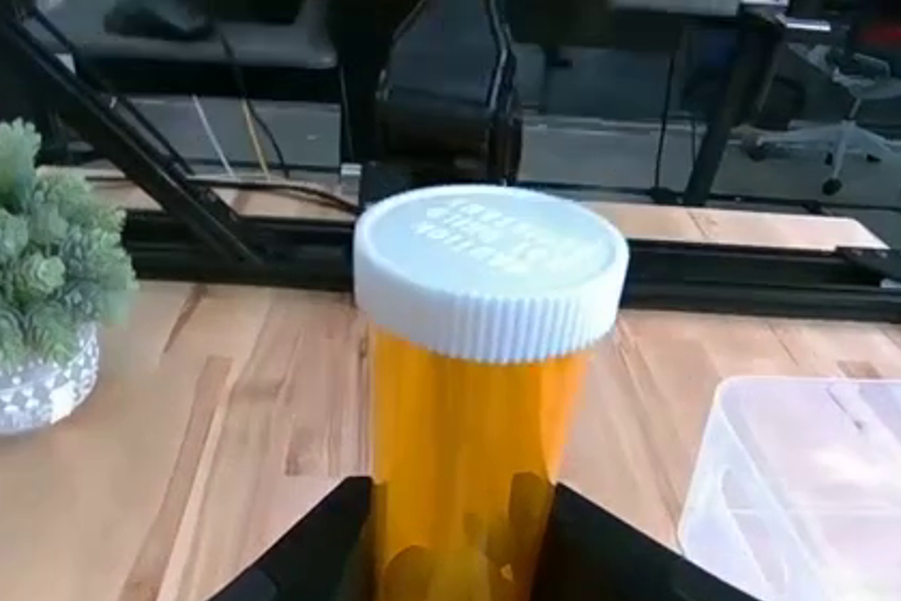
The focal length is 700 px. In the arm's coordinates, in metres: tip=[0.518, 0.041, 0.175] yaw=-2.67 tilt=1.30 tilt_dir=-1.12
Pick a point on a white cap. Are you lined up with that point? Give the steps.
White cap: pixel (492, 277)
Spot straight below the gripper: (461, 501)
Error right in the picture ≈ -0.003 m
Error up in the picture ≈ -0.015 m, after correcting for the viewing angle (in raw pixels, the point is above the landing spot)
Picture right, in the arm's axes = (cos(yaw), sin(yaw)) = (cos(-2.67), sin(-2.67)) = (-0.891, -0.454)
Picture up, in the arm's axes = (-sin(yaw), cos(yaw)) = (0.454, -0.891)
Move = error right * picture right + error up * picture up = -0.003 * (-0.891, -0.454) + (-0.015) * (0.454, -0.891) = (-0.004, 0.015) m
Goal = tip + move = (0.518, 0.041) + (-0.004, 0.015) = (0.514, 0.056) m
Distance to move = sqrt((-0.004)^2 + 0.015^2) = 0.016 m
Lined up (within 0.02 m)? 0.016 < 0.02, so yes
